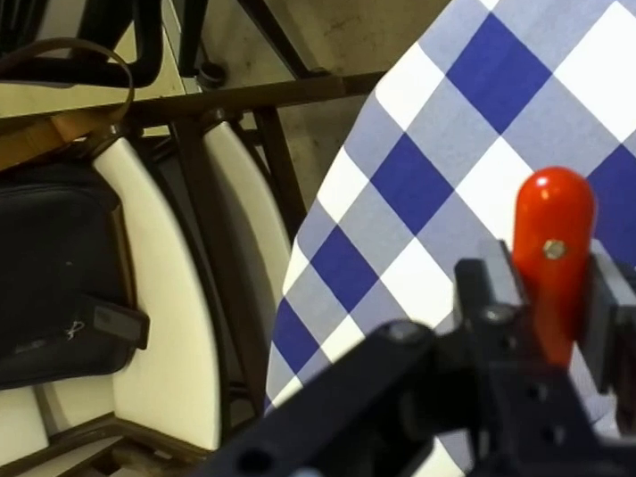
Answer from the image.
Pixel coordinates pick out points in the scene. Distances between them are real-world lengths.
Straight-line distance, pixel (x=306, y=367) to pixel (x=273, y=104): 653 millimetres.
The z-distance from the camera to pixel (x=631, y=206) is 274 millimetres.
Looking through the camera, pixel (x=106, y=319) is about 972 millimetres away.
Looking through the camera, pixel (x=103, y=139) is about 885 millimetres away.
